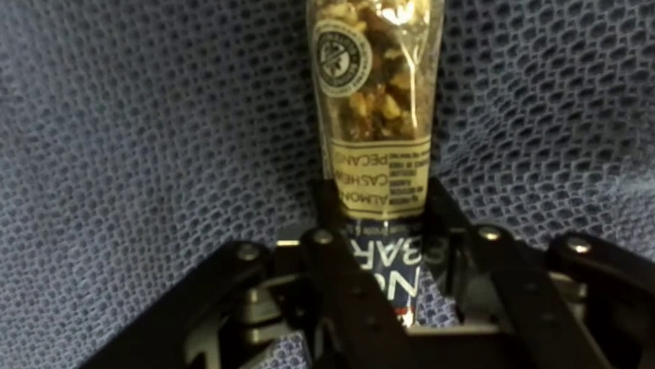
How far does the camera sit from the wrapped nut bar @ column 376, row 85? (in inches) The range from the camera to the wrapped nut bar @ column 376, row 85 is 5.4 in.
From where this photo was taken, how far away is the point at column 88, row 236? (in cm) Relative to the camera, the point at column 88, row 236 sits at a depth of 18.8 cm.
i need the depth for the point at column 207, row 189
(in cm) The camera sees the point at column 207, row 189 at a depth of 17.6 cm.
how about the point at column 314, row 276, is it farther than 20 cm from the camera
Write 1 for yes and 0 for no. 0
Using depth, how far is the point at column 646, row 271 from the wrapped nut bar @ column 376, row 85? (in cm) Measured in 3D, the distance from the point at column 646, row 271 to the wrapped nut bar @ column 376, row 85 is 7.2 cm.
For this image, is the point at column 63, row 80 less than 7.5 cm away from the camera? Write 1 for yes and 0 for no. 0
